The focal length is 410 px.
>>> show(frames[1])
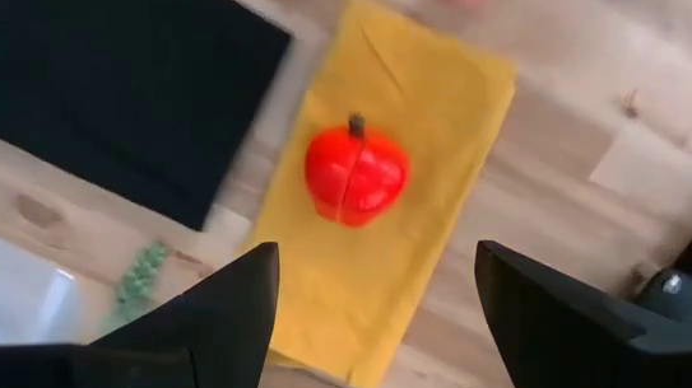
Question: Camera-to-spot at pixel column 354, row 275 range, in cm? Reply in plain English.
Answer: Approximately 27.2 centimetres.

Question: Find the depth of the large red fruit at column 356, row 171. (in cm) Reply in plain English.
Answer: It's about 22.1 centimetres away.

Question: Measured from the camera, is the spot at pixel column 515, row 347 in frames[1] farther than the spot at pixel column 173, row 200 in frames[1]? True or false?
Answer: false

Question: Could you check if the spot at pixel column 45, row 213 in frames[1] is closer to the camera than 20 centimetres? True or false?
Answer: false

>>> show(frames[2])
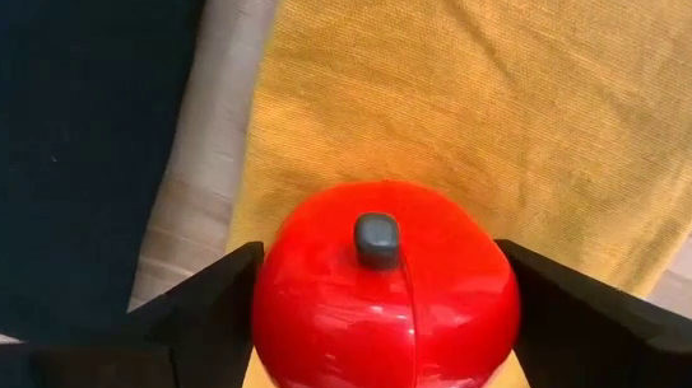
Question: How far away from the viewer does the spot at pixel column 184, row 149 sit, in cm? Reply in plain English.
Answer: 11.5 centimetres.

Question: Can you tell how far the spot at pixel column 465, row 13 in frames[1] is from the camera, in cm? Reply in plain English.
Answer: Around 24.5 centimetres.

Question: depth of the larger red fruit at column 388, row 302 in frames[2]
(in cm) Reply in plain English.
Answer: Roughly 7.4 centimetres from the viewpoint.

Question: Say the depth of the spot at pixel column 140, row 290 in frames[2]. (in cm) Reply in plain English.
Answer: It's about 14.1 centimetres away.

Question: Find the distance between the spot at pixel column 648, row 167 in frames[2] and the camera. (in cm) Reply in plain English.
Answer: That's 10.4 centimetres.

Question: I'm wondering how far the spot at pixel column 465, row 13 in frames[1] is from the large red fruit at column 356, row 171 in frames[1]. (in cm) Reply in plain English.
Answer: Approximately 11.8 centimetres.

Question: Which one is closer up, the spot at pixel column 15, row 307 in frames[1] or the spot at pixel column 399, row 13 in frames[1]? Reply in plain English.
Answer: The spot at pixel column 399, row 13 in frames[1] is closer to the camera.

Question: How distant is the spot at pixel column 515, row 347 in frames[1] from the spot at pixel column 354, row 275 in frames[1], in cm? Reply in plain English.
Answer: Around 18.9 centimetres.

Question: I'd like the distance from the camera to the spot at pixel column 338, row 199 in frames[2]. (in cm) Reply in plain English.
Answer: Somewhere near 9.2 centimetres.

